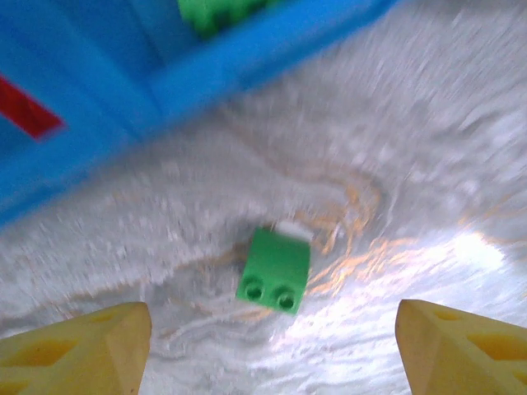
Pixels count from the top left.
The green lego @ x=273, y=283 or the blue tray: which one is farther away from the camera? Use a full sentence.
Of the green lego @ x=273, y=283 and the blue tray, the camera is farther from the green lego.

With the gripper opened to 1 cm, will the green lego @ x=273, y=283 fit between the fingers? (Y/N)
N

